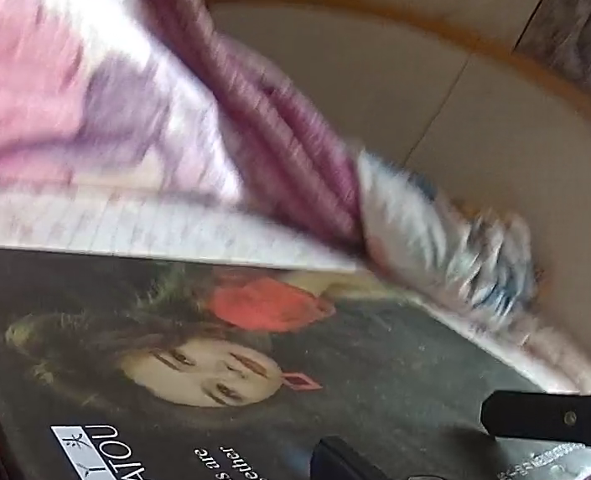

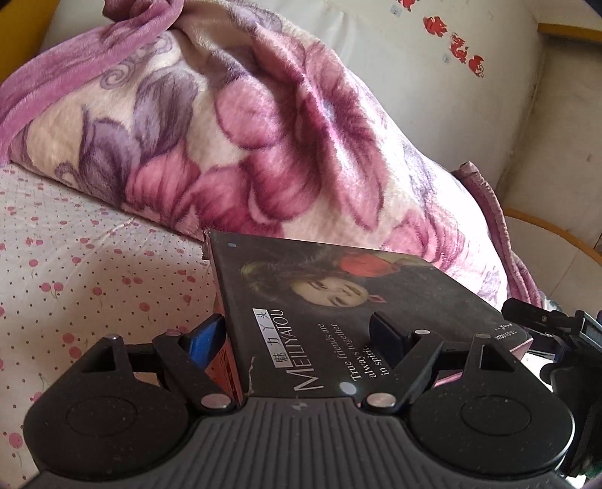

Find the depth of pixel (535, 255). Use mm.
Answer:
~1073 millimetres
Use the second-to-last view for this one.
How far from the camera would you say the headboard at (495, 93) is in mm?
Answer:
~1241 millimetres
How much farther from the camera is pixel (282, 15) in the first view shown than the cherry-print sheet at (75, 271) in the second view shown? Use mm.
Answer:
1249 millimetres
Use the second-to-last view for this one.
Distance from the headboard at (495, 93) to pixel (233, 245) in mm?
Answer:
~774 millimetres
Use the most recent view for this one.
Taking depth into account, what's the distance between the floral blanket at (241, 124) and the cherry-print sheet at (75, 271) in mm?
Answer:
~300 millimetres
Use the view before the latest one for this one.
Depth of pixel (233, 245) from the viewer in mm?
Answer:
~736 millimetres
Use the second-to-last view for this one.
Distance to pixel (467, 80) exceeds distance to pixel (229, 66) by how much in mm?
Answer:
~464 millimetres
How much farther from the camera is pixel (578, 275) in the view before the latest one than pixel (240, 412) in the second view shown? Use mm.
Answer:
1060 millimetres
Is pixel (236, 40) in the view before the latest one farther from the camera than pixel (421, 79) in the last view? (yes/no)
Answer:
Yes
